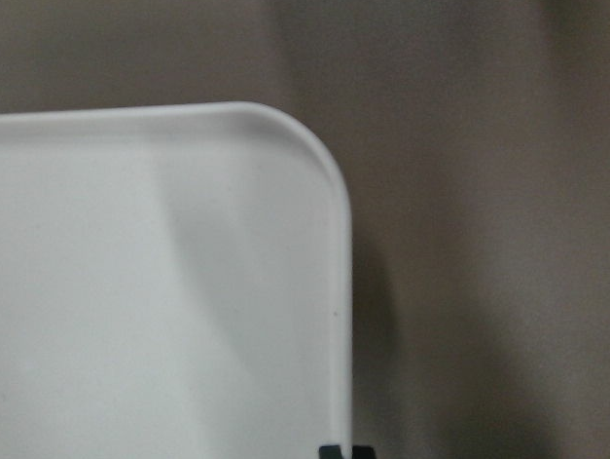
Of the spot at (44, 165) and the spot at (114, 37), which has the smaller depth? The spot at (44, 165).
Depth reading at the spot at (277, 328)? 165 millimeters.
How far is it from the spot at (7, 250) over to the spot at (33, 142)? 47 millimeters.
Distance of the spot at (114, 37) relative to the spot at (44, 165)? 116 millimeters.
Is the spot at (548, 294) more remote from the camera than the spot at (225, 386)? Yes.
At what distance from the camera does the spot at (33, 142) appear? 184 millimeters.
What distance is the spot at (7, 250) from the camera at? 190 millimeters.
